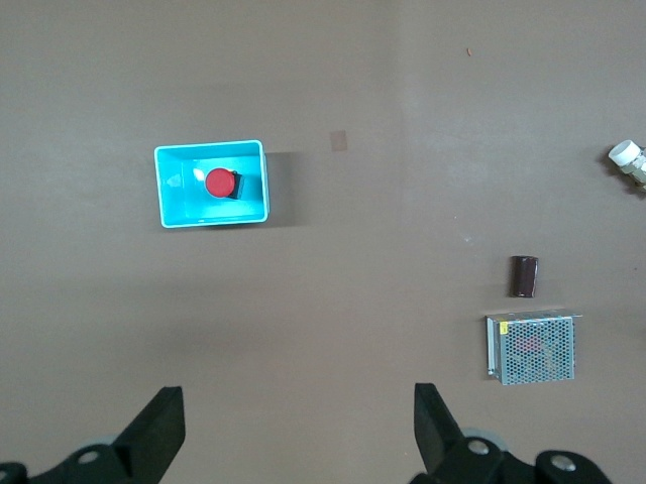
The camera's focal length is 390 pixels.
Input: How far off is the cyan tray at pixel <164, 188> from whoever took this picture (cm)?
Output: 52.6 cm or so.
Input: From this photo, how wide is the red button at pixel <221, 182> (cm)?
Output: About 4.0 cm.
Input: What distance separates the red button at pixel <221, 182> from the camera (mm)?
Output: The depth is 511 mm.
